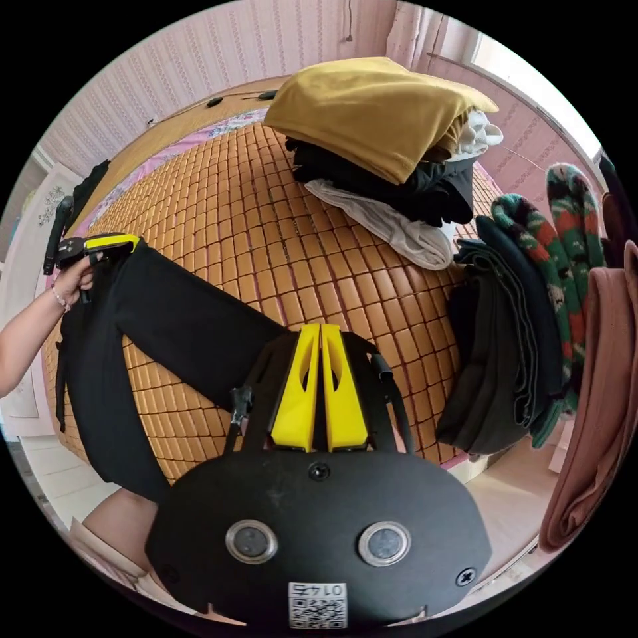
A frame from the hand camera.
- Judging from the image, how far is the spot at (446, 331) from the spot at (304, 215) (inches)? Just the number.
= 8.7
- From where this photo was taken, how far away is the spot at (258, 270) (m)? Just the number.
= 0.199
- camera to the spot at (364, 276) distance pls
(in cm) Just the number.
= 19.5
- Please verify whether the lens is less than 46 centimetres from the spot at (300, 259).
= Yes
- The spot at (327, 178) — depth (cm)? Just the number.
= 20.3
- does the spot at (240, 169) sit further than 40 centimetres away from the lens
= No
